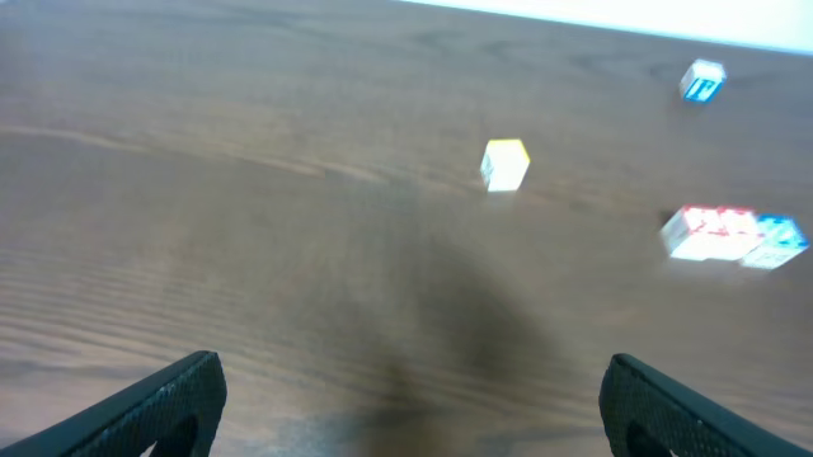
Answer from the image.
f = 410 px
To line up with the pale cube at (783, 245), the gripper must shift right.
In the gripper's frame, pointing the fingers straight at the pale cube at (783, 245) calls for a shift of 0.289 m right and 0.078 m down.
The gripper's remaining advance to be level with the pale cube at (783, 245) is 0.209 m.
